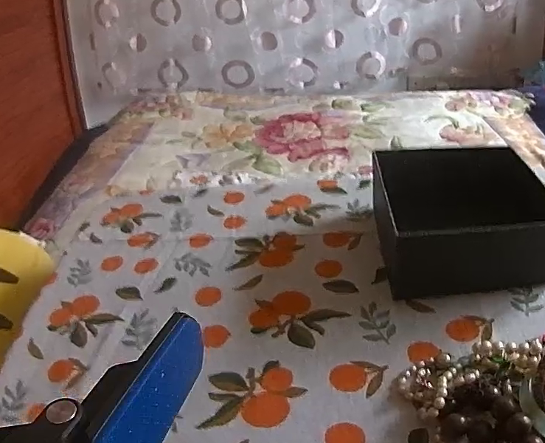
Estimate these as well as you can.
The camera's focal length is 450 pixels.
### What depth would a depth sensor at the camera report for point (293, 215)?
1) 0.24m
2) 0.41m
2

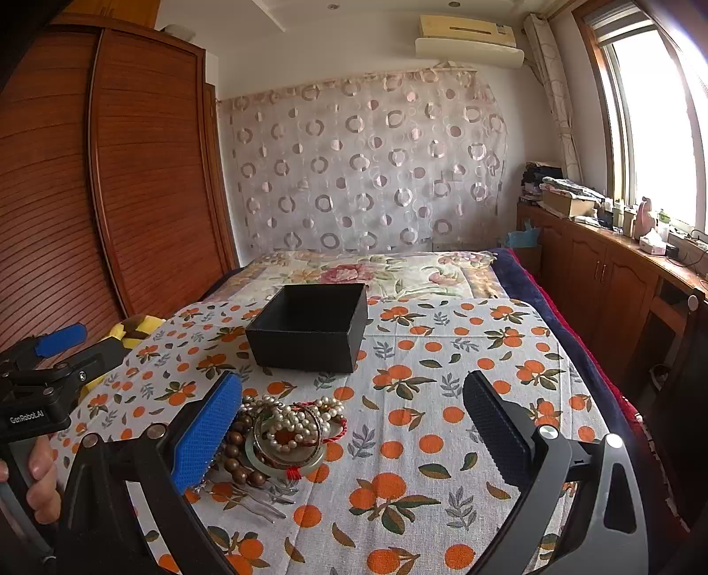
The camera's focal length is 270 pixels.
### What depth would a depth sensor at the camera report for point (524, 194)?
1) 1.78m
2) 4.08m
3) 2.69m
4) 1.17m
1

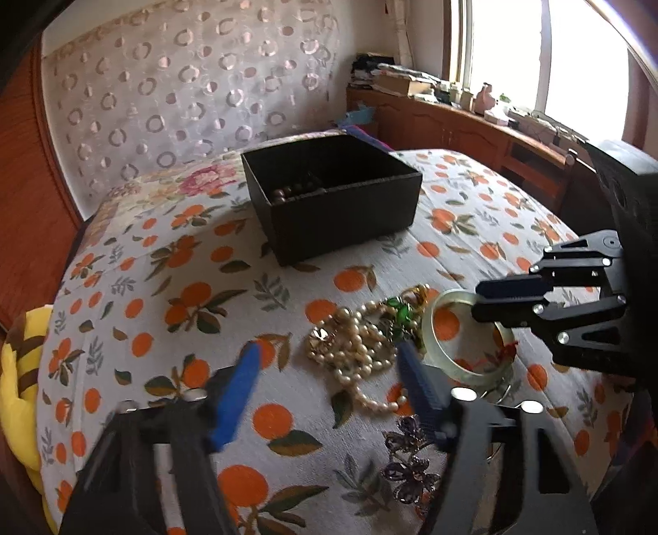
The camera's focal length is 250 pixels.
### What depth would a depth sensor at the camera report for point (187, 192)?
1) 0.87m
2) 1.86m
1

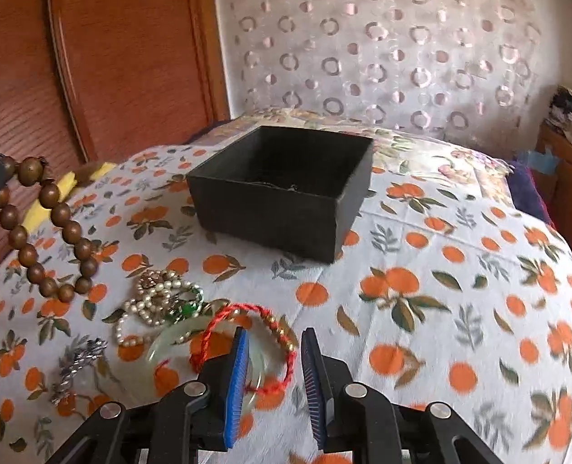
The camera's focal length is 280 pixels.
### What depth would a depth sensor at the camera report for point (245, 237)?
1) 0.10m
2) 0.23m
2

